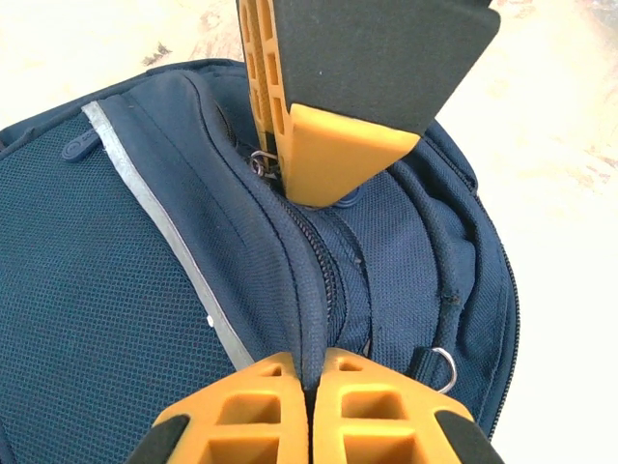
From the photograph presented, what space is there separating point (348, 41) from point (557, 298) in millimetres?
219

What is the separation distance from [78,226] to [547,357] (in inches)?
9.87

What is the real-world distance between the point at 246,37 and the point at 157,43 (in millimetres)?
303

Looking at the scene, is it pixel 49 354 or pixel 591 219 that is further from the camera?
pixel 591 219

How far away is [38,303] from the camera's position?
14.9 cm

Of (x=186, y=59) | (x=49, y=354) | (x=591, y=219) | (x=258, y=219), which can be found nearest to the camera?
(x=258, y=219)

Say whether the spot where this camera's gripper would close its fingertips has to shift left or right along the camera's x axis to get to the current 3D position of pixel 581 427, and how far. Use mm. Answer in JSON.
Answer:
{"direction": "right", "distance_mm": 143}

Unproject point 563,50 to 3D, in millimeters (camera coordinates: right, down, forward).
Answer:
(220, -152, 317)

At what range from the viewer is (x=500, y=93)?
0.991ft

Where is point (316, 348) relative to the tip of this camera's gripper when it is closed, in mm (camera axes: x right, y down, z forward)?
(1, -10, -17)

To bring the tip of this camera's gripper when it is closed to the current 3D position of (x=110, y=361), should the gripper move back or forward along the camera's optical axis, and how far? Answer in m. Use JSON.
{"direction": "forward", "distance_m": 0.036}

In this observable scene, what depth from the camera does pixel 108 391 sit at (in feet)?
0.417

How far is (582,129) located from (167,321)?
1.033ft

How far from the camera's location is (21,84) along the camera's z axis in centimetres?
36.3

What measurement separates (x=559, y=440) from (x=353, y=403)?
0.616 feet

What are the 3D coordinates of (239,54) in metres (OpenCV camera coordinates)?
(-0.061, -0.164, 0.352)

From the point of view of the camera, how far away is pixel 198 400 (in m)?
0.068

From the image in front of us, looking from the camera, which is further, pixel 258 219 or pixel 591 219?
pixel 591 219

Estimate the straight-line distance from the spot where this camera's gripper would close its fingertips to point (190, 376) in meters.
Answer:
0.049

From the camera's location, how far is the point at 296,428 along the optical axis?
6.0 centimetres

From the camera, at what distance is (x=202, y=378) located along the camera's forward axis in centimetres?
12.0

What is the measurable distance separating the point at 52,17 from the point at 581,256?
1.788ft

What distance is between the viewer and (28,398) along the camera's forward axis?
13.7 cm

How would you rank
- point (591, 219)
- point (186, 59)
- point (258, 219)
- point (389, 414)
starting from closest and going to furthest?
point (389, 414)
point (258, 219)
point (591, 219)
point (186, 59)

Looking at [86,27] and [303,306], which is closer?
[303,306]

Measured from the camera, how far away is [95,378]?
130 mm

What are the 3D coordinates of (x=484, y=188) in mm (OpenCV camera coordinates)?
(126, -29, 263)
